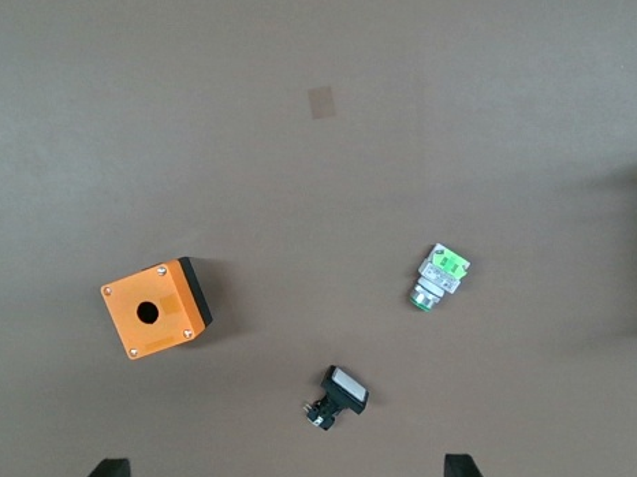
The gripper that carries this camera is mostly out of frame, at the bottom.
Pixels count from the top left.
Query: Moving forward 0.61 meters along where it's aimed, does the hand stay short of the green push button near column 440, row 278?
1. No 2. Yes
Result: 1. No
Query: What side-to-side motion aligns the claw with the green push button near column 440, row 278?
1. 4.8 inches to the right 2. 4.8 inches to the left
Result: 1. 4.8 inches to the right
